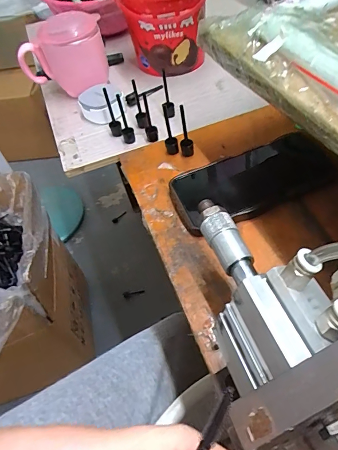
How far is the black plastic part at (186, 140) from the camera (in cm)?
38.9
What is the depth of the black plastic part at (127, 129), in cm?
42.1
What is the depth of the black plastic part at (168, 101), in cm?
45.1
